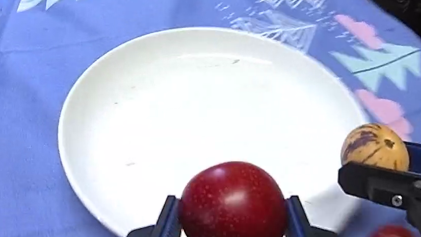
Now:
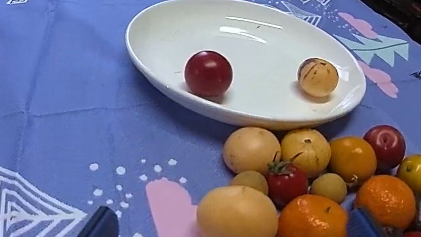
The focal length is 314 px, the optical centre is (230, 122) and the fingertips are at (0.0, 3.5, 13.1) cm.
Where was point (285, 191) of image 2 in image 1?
out of view
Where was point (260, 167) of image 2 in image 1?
out of view
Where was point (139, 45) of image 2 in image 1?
[78, 127]
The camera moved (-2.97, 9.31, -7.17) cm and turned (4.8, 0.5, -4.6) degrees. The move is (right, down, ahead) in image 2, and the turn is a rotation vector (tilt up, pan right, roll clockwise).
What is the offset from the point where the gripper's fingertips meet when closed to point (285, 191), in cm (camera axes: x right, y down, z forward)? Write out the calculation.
Same point in image 1: out of view, so can't triangulate
Depth ≈ 20.1 cm
Right of the camera = (x - centre x) × depth / focal length = (285 - 230) × 20.1 / 314 = 3.5 cm
Down from the camera = (y - centre y) × depth / focal length = (191 - 122) × 20.1 / 314 = 4.4 cm
From the fingertips = (right, down, depth) - fingertips = (3.5, 4.4, 20.1) - (0.0, 3.5, 13.1) = (3.5, 0.9, 7.0) cm
Between the fingers? no
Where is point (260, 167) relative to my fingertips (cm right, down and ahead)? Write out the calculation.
Same point in image 1: out of view, so can't triangulate
Depth ≈ 21.4 cm
Right of the camera = (x - centre x) × depth / focal length = (260 - 230) × 21.4 / 314 = 2.0 cm
Down from the camera = (y - centre y) × depth / focal length = (167 - 122) × 21.4 / 314 = 3.1 cm
From the fingertips = (right, down, depth) - fingertips = (2.0, 3.1, 21.4) - (0.0, 3.5, 13.1) = (2.0, -0.4, 8.3) cm
Between the fingers? no
